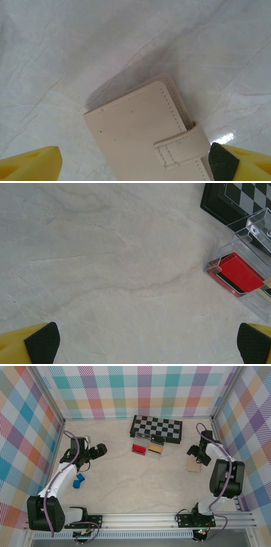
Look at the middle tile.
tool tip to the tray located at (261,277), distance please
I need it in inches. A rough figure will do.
12 inches.

